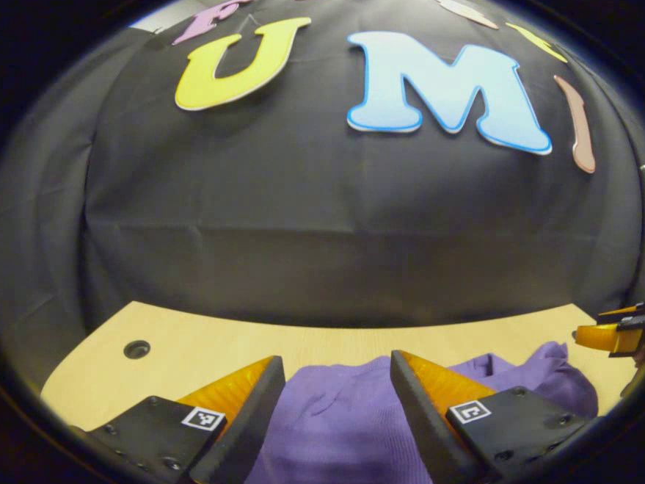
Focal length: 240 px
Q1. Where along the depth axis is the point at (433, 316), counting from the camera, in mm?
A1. 384 millimeters.

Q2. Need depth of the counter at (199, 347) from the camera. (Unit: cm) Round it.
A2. 31 centimeters.

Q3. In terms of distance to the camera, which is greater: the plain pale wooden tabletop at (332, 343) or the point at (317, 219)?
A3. The point at (317, 219).

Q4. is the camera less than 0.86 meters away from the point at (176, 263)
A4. Yes.

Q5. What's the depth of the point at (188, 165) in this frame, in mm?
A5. 413 millimeters.

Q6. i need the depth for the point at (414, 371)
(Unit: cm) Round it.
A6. 10 centimeters.

